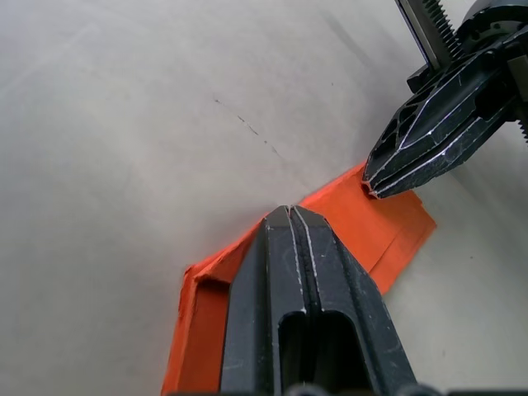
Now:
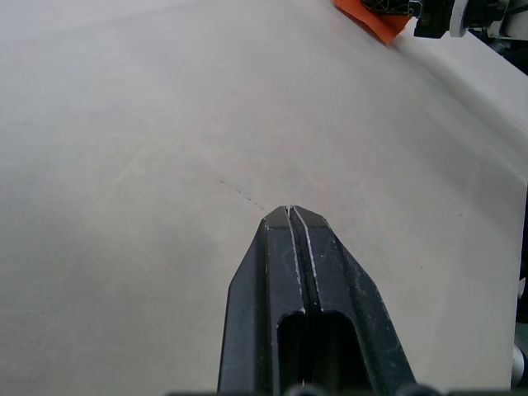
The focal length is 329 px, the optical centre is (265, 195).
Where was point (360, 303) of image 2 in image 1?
on the gripper
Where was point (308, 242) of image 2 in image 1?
on the gripper
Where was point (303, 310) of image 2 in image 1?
on the gripper
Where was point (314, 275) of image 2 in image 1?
on the gripper
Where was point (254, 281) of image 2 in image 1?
on the gripper
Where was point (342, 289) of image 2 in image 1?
on the gripper
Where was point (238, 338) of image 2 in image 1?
on the gripper
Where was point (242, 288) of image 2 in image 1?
on the gripper
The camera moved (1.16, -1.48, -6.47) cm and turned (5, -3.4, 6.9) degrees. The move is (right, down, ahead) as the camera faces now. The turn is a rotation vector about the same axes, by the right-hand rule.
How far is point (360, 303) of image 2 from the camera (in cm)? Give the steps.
In image 1: it moves with the camera, so can't triangulate
Estimated depth ≈ 6.2 cm
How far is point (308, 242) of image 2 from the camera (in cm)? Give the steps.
In image 1: it moves with the camera, so can't triangulate
Estimated depth ≈ 7.2 cm
